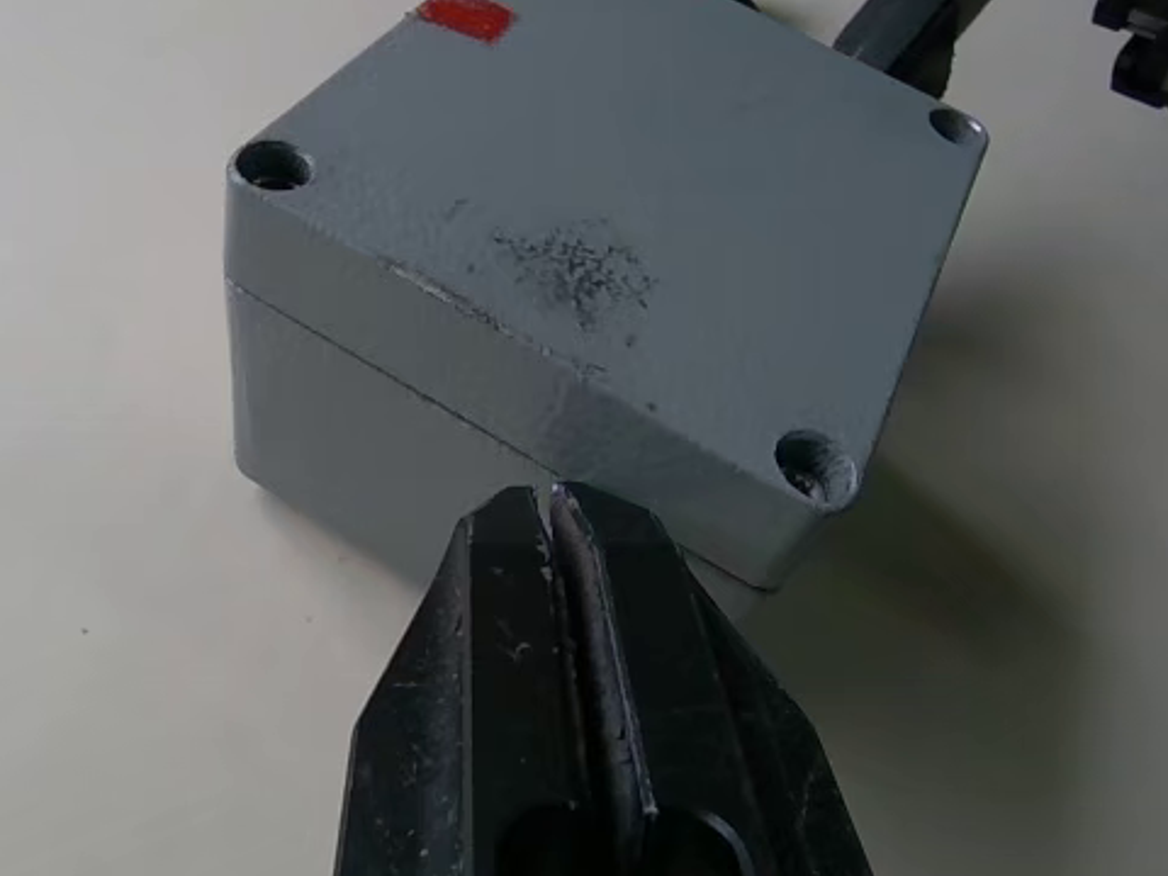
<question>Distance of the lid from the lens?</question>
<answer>110 millimeters</answer>
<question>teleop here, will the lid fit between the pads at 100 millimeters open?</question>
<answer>yes</answer>
